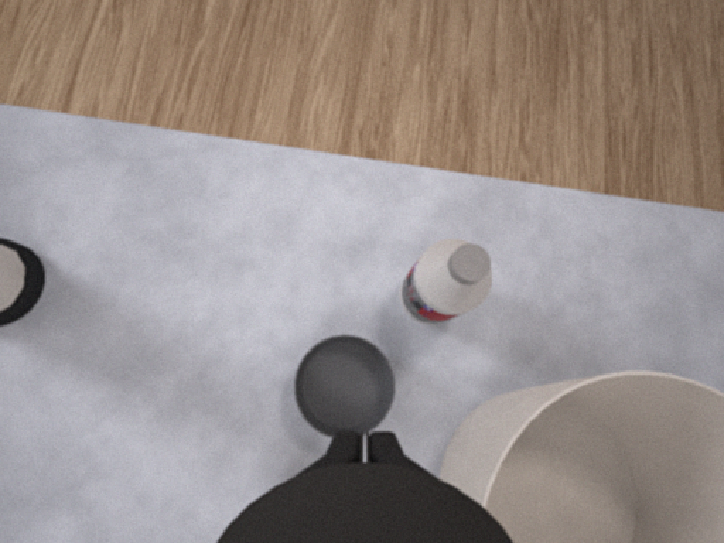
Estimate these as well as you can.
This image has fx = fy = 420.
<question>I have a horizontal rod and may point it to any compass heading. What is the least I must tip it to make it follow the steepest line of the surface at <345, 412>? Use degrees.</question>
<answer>0 deg</answer>
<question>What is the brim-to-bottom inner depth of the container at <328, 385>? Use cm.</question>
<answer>3.7 centimeters</answer>
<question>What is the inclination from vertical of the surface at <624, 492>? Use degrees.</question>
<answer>90 deg</answer>
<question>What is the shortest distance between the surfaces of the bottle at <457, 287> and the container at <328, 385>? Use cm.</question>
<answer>5.2 centimeters</answer>
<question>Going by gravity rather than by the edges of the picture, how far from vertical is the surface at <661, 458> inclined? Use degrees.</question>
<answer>7 deg</answer>
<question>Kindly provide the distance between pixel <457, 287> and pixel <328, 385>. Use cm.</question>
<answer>17.3 centimeters</answer>
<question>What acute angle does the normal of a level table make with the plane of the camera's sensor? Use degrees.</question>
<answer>76 deg</answer>
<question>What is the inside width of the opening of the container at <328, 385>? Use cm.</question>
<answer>9.1 centimeters</answer>
